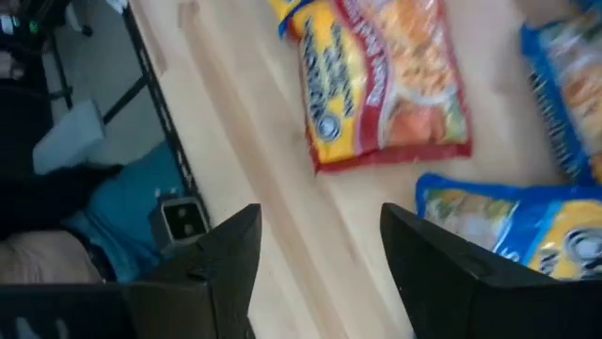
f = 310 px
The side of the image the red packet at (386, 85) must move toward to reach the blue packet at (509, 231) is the right.
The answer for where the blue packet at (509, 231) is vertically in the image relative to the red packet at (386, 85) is down.
